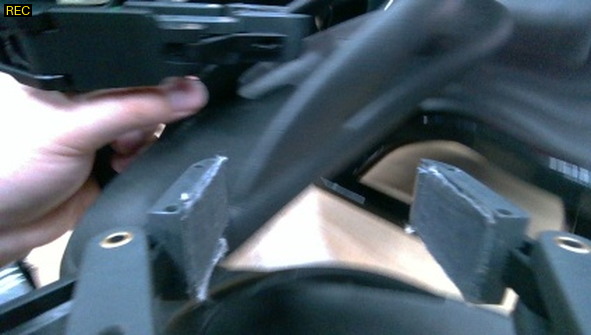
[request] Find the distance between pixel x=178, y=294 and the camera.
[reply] roughly 2.9 inches
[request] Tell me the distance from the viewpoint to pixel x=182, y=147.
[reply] roughly 6.3 inches
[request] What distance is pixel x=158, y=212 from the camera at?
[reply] roughly 2.6 inches
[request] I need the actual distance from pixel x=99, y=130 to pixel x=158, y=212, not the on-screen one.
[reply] roughly 3.7 inches
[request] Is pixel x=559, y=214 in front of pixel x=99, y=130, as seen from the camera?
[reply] no
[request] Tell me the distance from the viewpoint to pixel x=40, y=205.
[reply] roughly 5.5 inches
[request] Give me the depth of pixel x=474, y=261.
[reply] roughly 2.9 inches
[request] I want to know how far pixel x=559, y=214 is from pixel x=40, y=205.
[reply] roughly 16.1 inches
